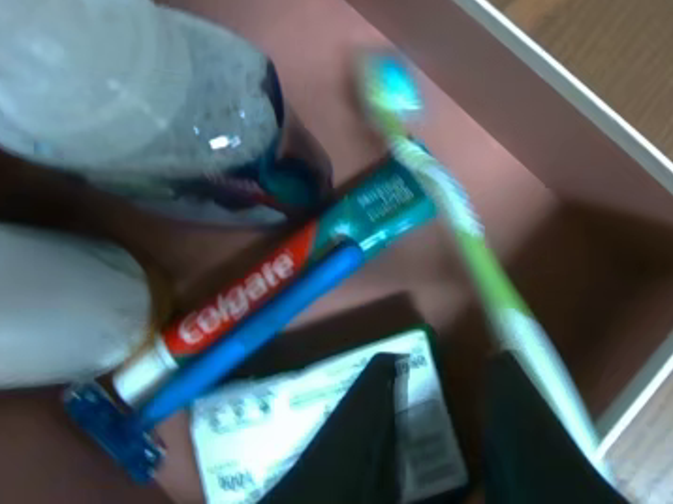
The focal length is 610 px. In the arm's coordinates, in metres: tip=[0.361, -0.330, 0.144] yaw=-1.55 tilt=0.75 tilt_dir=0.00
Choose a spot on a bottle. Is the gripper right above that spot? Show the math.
Bottle: at (130, 96)
Spot straight below the gripper: (421, 364)
Offset right in the image ~ -0.066 m
Offset up in the image ~ 0.059 m
Image right, in the arm's axes = (cos(yaw), sin(yaw)) = (cos(-1.55), sin(-1.55)) = (0.021, -1.000)
Image up, in the arm's axes = (-sin(yaw), cos(yaw)) = (1.000, 0.021)
Move = offset right * image right + offset up * image up = -0.066 * (0.021, -1.000) + 0.059 * (1.000, 0.021) = (0.058, 0.067) m
Goal = tip + move = (0.361, -0.330) + (0.058, 0.067) = (0.419, -0.263) m
Length of the move = sqrt(0.058**2 + 0.067**2) = 0.089 m
Lined up (within 0.02 m)? 0.089 >= 0.02, so no
